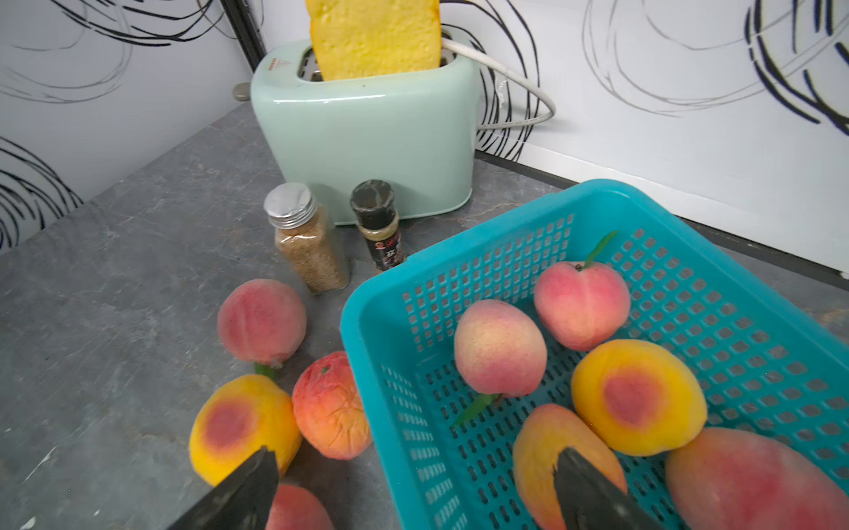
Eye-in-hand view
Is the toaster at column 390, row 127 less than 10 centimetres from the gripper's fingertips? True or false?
false

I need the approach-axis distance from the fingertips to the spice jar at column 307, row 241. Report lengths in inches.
about 7.5 inches

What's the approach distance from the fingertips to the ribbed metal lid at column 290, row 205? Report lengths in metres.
about 0.187 metres

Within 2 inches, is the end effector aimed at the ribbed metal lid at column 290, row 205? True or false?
false

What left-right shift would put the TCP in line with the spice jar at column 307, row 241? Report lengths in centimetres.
left 10.2 centimetres

